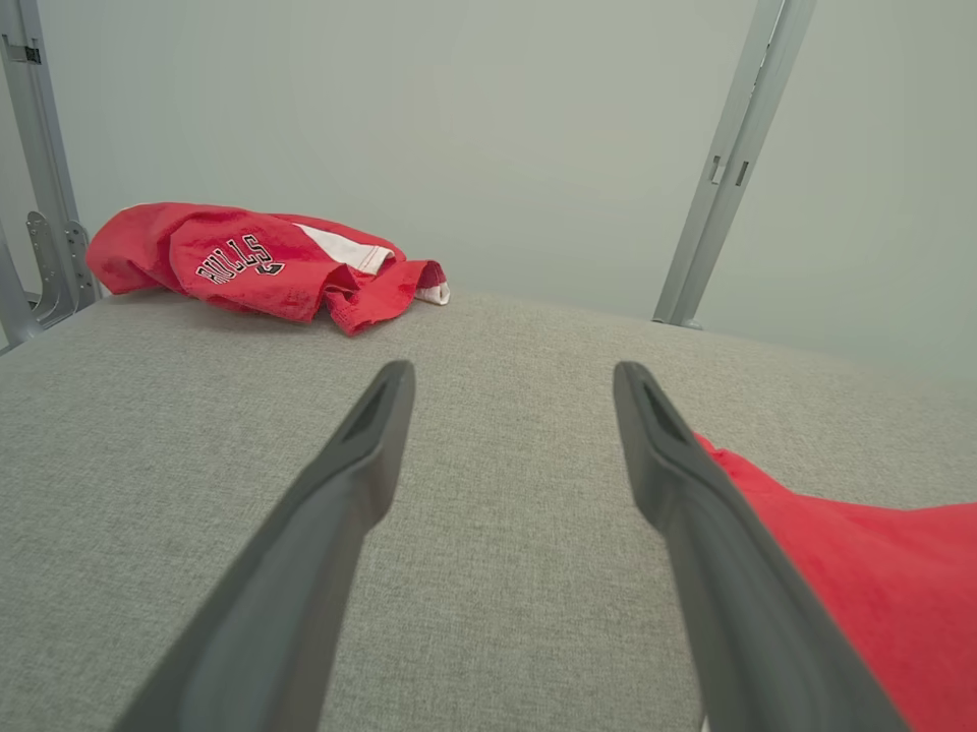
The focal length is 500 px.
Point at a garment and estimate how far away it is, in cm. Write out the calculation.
Location: (279, 265)
Edge pixels: (95, 234), (448, 296)
Size in the image = sqrt((448 - 95)^2 + (296 - 234)^2) = 358 px
True size ≈ 27.0 cm
Depth = focal length * true size / size in the image = 500 * 27.0 / 358 = 37.7 cm
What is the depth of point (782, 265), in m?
0.746
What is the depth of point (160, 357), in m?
0.297
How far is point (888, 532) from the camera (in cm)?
25.0
